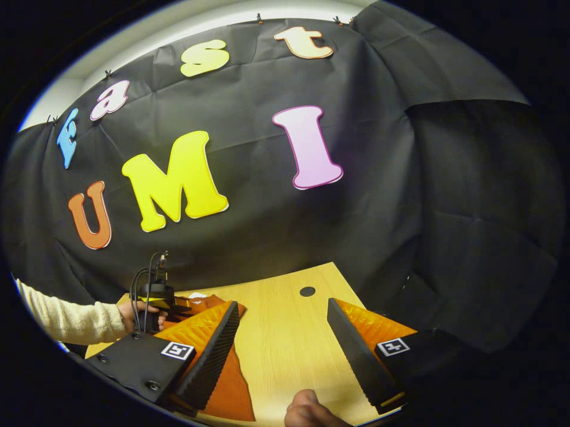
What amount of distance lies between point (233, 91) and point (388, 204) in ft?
2.570

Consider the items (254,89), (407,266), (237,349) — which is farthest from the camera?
(407,266)

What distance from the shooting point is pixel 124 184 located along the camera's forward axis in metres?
0.547

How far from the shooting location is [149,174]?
1.825 ft

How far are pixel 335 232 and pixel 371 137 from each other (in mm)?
445

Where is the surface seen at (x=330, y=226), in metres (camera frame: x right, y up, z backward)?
(0.173, -0.057, -0.709)

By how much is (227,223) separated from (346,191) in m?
0.452

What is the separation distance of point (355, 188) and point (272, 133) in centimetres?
37.7

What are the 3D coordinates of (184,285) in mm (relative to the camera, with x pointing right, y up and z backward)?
(-445, -362, -707)

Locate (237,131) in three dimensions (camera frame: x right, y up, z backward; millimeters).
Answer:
(-160, 315, -577)

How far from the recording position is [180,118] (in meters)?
0.533

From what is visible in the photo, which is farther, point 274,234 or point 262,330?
point 274,234

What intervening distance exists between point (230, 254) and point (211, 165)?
0.378 meters

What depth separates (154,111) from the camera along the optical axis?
1.656 ft

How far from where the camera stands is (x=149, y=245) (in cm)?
62.6

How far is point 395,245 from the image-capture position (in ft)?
2.516

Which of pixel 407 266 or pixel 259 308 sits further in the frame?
pixel 407 266

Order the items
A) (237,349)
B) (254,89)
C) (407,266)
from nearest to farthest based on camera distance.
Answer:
(237,349) < (254,89) < (407,266)

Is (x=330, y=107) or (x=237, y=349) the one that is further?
(x=330, y=107)

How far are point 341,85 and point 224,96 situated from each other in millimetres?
438

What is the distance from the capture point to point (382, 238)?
0.750 meters

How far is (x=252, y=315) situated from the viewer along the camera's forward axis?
539mm

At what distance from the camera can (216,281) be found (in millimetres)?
723
